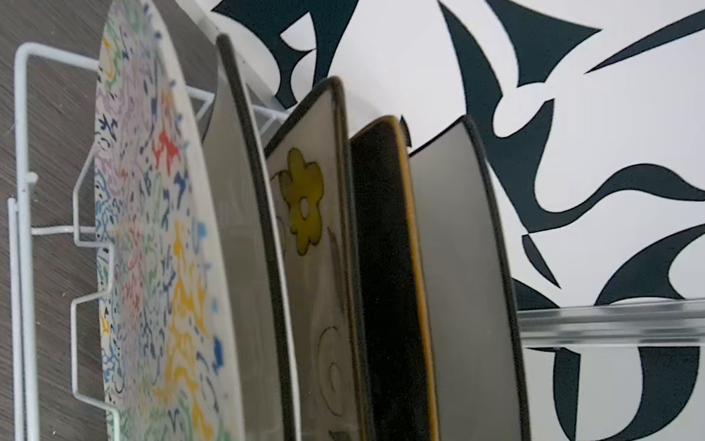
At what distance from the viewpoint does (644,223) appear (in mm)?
538

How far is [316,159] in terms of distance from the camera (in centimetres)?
21.3

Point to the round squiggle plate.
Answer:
[156,280]

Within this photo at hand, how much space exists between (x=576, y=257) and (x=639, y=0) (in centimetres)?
27.7

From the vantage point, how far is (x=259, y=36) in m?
0.46

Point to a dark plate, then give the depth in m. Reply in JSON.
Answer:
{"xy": [393, 354], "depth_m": 0.225}

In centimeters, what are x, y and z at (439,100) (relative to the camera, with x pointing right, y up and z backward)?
(7.3, 10.2, -47.9)

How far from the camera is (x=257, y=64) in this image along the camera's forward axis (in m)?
0.48

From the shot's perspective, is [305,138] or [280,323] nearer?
[280,323]

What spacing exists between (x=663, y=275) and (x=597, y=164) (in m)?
0.17

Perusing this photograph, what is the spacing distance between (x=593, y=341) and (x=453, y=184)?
0.47 m

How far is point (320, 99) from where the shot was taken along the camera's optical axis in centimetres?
19.8

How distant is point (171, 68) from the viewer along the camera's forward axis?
0.11 metres

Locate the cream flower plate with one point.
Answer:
(319, 317)

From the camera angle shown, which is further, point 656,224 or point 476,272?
point 656,224

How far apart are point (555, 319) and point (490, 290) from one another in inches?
18.06

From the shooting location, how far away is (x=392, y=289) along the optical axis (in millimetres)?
227

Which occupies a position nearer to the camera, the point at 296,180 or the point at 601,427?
the point at 296,180

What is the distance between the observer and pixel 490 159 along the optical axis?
20.42 inches

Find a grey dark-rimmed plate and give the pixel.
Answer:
[251,280]

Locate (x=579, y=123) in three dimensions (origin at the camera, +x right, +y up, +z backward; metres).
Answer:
(0.185, 0.074, -0.471)
